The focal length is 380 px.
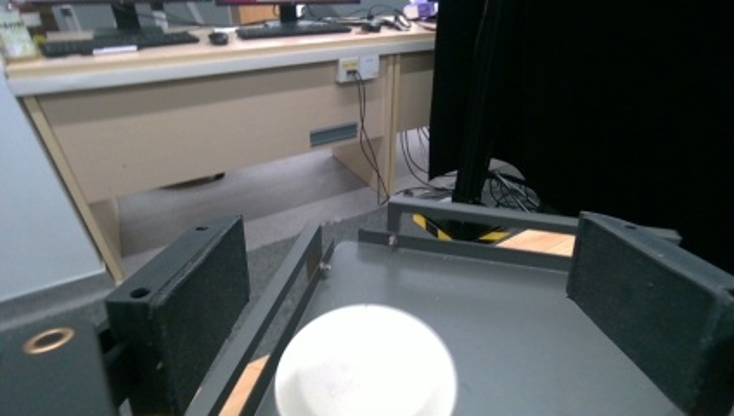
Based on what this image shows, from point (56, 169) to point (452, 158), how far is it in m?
1.412

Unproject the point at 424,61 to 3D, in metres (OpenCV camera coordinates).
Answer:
(0.239, -0.612, 1.562)

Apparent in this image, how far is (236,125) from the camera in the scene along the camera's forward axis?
1.426 m

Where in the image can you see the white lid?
[366, 364]

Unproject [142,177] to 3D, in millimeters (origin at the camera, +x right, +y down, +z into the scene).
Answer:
(-815, -112, 1356)

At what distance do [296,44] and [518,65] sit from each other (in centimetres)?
79.4

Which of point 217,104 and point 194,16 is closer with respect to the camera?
point 217,104

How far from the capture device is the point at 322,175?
2.261m

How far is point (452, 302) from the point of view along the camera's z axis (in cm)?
45.4

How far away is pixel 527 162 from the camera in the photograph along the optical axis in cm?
140.9

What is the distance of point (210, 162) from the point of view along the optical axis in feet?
4.743

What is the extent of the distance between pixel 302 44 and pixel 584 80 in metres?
0.933

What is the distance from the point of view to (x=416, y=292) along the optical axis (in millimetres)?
469

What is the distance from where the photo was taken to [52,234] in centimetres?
129.7

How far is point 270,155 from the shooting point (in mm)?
1543

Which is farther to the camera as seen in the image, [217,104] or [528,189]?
[528,189]

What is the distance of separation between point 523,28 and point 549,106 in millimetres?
277

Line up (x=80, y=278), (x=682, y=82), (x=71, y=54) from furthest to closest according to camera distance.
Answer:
(x=80, y=278), (x=71, y=54), (x=682, y=82)
